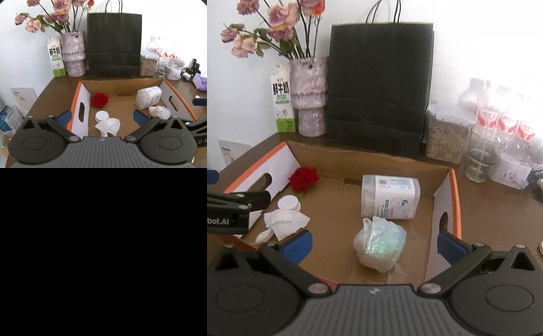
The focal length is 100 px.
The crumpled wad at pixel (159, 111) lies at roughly 0.215 m from the camera.
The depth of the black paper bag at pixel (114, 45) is 0.416 m.
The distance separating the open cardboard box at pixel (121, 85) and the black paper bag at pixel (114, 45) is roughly 0.200 m.
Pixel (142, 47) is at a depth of 0.514 m.
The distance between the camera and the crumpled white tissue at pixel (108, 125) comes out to 0.232 m.
